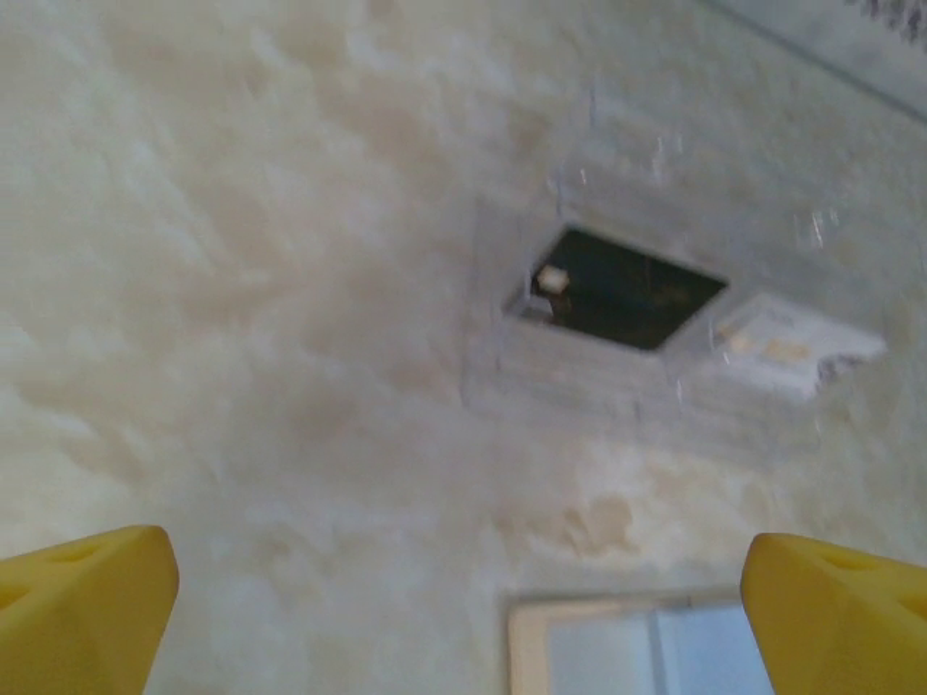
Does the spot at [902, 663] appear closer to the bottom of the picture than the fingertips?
Yes.

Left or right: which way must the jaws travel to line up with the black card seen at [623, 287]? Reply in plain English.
Compared with the jaws, the black card seen at [623, 287] is off to the right.

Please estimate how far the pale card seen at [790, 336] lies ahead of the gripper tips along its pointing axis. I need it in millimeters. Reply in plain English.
The gripper's remaining advance to be level with the pale card seen at [790, 336] is 176 mm.

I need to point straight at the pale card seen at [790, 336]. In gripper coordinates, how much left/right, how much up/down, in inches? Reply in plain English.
The in-plane displacement from the gripper axis to the pale card seen at [790, 336] amounts to 6.2 in to the right and 1.5 in down.

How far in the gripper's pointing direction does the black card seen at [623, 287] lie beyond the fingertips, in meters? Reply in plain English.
The fingertips would come level with the black card seen at [623, 287] after a forward move of 0.160 m.

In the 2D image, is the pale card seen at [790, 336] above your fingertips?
Yes.

